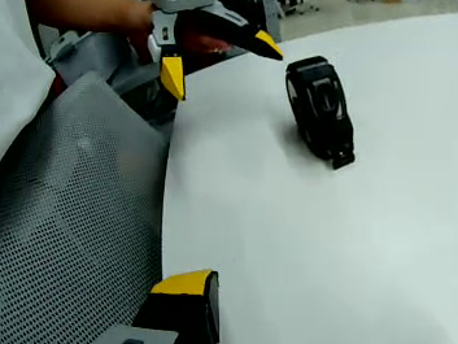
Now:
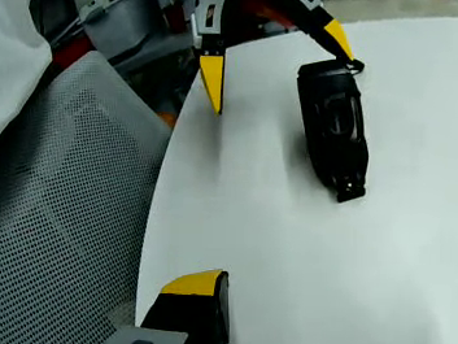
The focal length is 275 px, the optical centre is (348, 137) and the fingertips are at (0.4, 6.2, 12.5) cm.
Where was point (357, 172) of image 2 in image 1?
[345, 142]
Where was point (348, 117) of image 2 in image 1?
[334, 97]
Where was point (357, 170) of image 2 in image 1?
[345, 141]
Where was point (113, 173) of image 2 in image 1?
[119, 184]
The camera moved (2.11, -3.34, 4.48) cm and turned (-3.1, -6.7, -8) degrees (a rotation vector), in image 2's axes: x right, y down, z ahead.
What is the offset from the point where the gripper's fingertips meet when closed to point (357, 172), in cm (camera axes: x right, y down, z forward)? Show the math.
In image 1: (345, 142)
Lens distortion: small
With the camera's turn undone = (345, 142) rotated by (3.1, 6.7, 8) degrees = (378, 129)
Shift in y = 129 - 172 = -43 px
Pixels from centre = 129 - 137 = -8 px
Depth = (focal length · move down - pixels from centre · move ahead) / shift = (275 · (-3.34) - (-8) · 4.48) / (-43) = (-918.5 - (-35.84)) / (-43) = -882.66 / (-43) = 20.5 cm
Right of the camera = (x - centre x) · depth / focal length = (357 - 348) · 20.5 / 275 = 0.7 cm
Down from the camera = (y - centre y) · depth / focal length = (172 - 137) · 20.5 / 275 = 2.6 cm
From the fingertips = (right, down, depth) - fingertips = (0.7, 2.6, 20.5) - (0.4, 6.2, 12.5) = (0.3, -3.6, 8.0) cm
If I closed now, would that point be between the fingertips? no
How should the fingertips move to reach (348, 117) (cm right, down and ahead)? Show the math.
In image 1: (334, 97)
Lens distortion: small
With the camera's turn undone = (334, 97) rotated by (3.1, 6.7, 8) degrees = (373, 82)
Shift in y = 82 - 117 = -35 px
Pixels from centre = 82 - 137 = -55 px
Depth = (focal length · move down - pixels from centre · move ahead) / shift = (275 · (-3.34) - (-55) · 4.48) / (-35) = (-918.5 - (-246.4)) / (-35) = -672.1 / (-35) = 19.2 cm
Right of the camera = (x - centre x) · depth / focal length = (348 - 348) · 19.2 / 275 = 0.0 cm
Down from the camera = (y - centre y) · depth / focal length = (117 - 137) · 19.2 / 275 = -1.4 cm
From the fingertips = (right, down, depth) - fingertips = (0.0, -1.4, 19.2) - (0.4, 6.2, 12.5) = (-0.4, -7.6, 6.7) cm
If I closed now, would that point be between the fingertips? no
